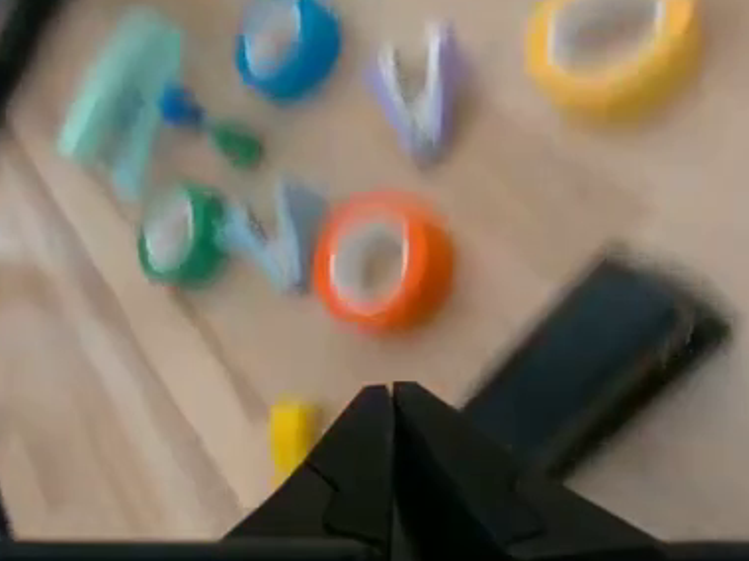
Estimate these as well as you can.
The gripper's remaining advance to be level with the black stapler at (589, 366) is 3.1 inches.
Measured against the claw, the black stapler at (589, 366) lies right.
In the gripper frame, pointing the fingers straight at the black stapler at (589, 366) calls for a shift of 2.7 inches to the right and 1.2 inches down.
